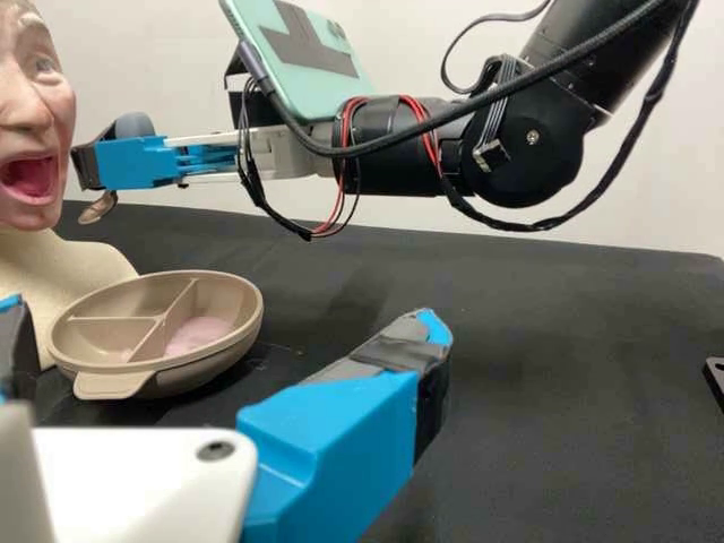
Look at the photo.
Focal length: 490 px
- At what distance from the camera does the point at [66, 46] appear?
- Looks like 87.5 cm.
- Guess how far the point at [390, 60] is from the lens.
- Depth: 71.7 cm.
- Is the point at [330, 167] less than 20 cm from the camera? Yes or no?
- No.
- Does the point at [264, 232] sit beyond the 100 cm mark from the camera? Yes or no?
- No.
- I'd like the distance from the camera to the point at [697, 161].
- Approximately 66.2 cm.
